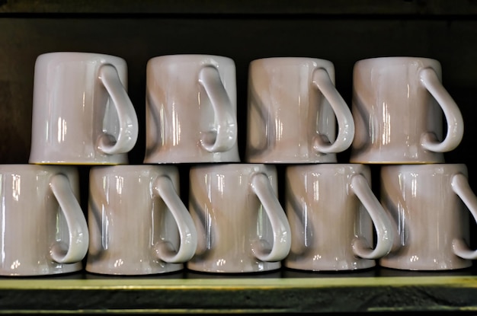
Q1. Judging by the image, how wide do you think the ceramic mug located at (81, 110) is?
A: 3 inches
B: 2 inches
A1. A

Q2. Distance from the ceramic mug located at (81, 110) to the mug handle located at (122, 114)?
A: 5 inches
B: 3 inches
C: 1 inch
D: 2 inches
A2. D

Q3. What's your best estimate of how long the mug handle located at (122, 114) is? A rough figure will do.
A3. 3 inches.

